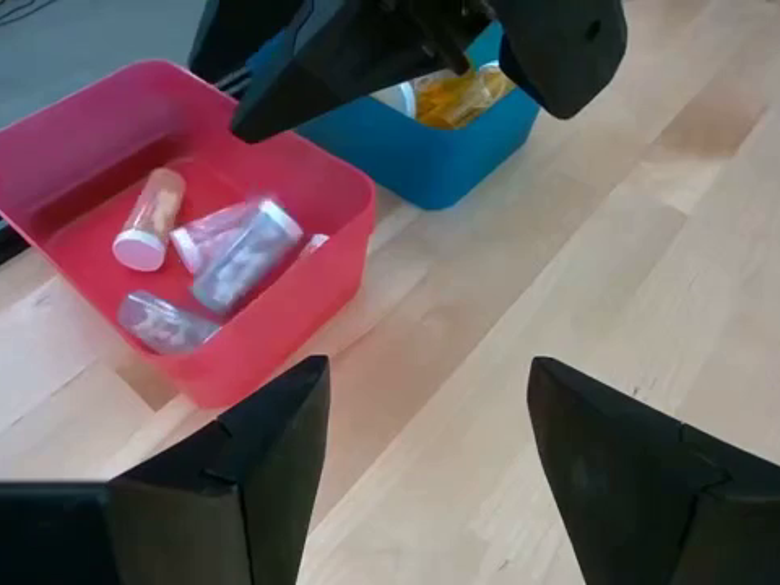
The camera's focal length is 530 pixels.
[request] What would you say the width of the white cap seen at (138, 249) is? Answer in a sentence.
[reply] The span of the white cap seen at (138, 249) from edge to edge is 2.8 cm.
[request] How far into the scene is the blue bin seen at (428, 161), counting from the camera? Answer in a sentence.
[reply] Looking through the camera, the blue bin seen at (428, 161) is about 29.9 cm away.
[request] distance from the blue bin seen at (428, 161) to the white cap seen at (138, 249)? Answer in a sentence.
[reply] As the crow flies, the blue bin seen at (428, 161) to the white cap seen at (138, 249) is 16.8 cm.
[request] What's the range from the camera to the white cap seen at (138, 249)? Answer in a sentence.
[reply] The white cap seen at (138, 249) lies at roughly 28.9 cm from the camera.
